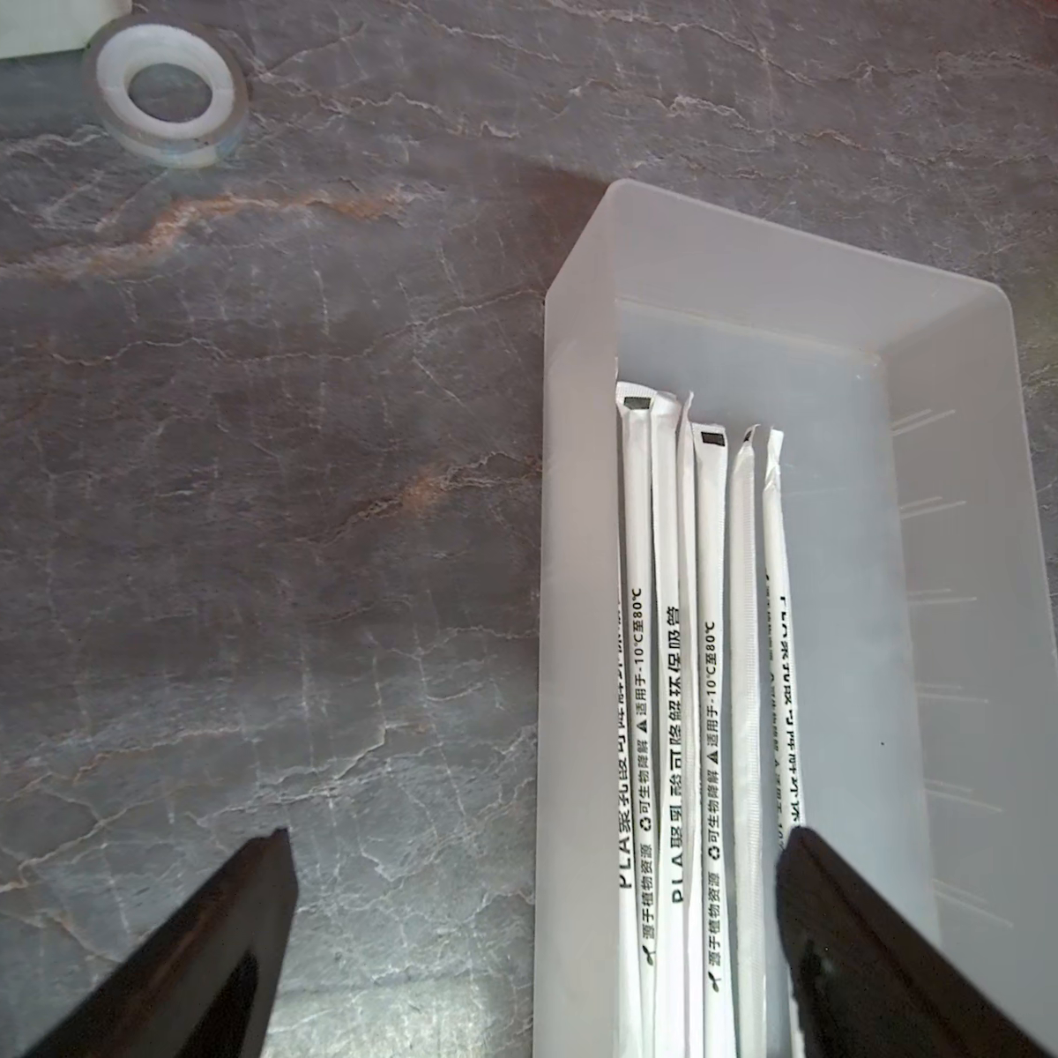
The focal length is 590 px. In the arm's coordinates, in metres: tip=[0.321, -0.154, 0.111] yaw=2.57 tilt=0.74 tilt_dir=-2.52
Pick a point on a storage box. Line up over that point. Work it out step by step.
Storage box: pixel (822, 339)
Where the gripper would land: (428, 761)
Offset right in the picture ≈ 0.168 m
Offset up in the picture ≈ 0.160 m
Picture right, in the arm's axes = (cos(yaw), sin(yaw)) = (cos(2.57), sin(2.57)) = (-0.841, 0.541)
Picture up, in the arm's axes = (-sin(yaw), cos(yaw)) = (-0.541, -0.841)
Move = offset right × picture right + offset up × picture up = 0.168 × (-0.841, 0.541) + 0.160 × (-0.541, -0.841) = (-0.228, -0.044) m
Goal = tip + move = (0.321, -0.154) + (-0.228, -0.044) = (0.093, -0.198) m
Length of the move = √((-0.228)² + (-0.044)²) = 0.232 m
Lined up already (within 0.02 m)? 0.232 ≥ 0.02, so no
